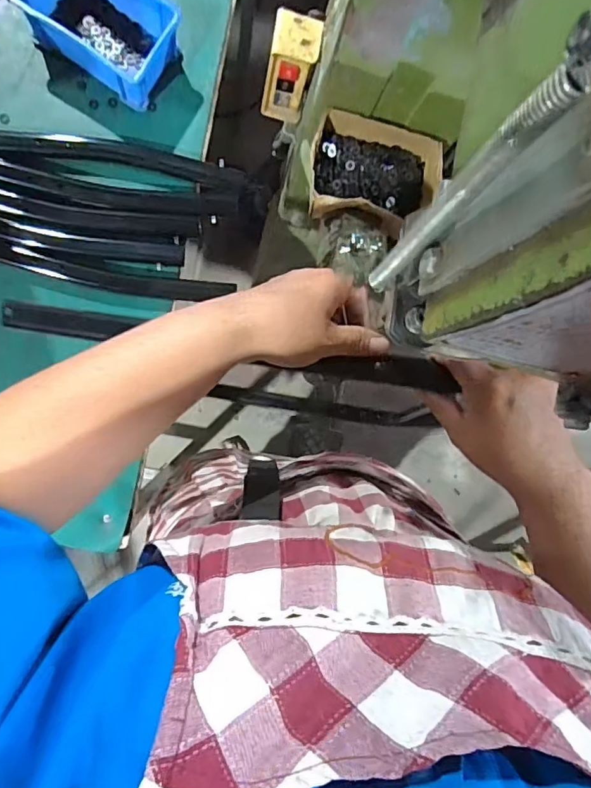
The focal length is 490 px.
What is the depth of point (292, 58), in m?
0.54
